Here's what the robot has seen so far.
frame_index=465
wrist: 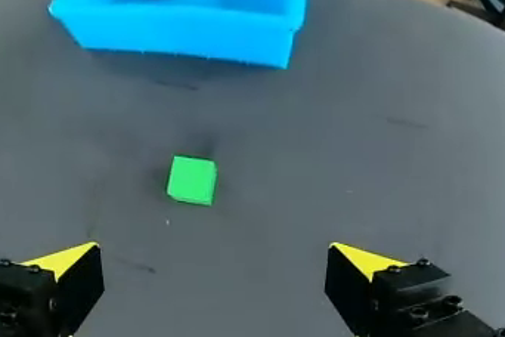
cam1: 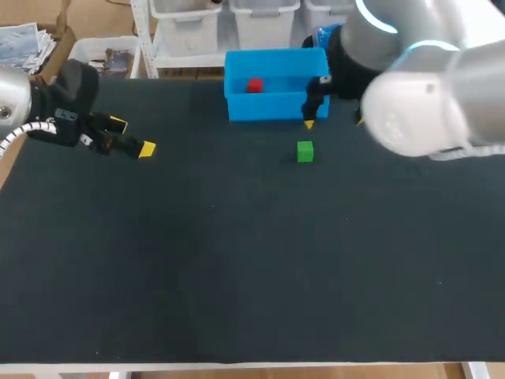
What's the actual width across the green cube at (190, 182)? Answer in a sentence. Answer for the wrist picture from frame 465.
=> Side to side, the width of the green cube at (190, 182) is about 0.034 m.
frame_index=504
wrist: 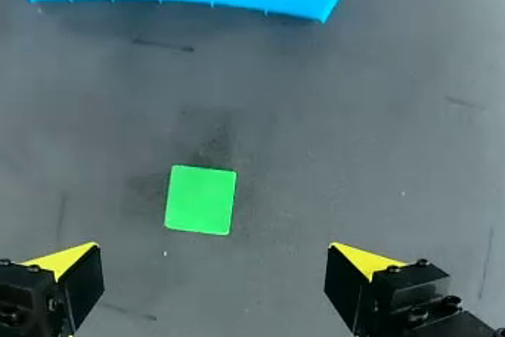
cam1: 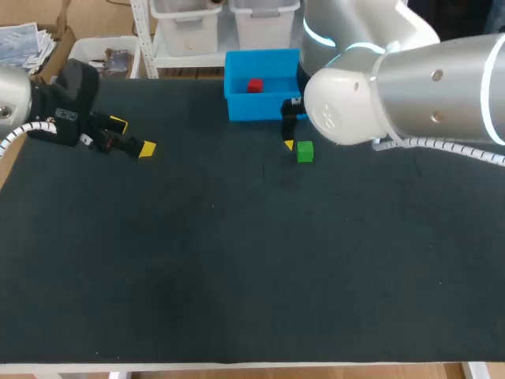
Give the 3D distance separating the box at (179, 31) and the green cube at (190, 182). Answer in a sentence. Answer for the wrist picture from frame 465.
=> The distance separating the box at (179, 31) and the green cube at (190, 182) is roughly 0.126 m.
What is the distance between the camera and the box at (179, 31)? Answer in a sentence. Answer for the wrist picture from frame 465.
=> The depth of the box at (179, 31) is 0.251 m.
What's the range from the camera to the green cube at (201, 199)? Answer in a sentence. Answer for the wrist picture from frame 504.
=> The depth of the green cube at (201, 199) is 0.134 m.
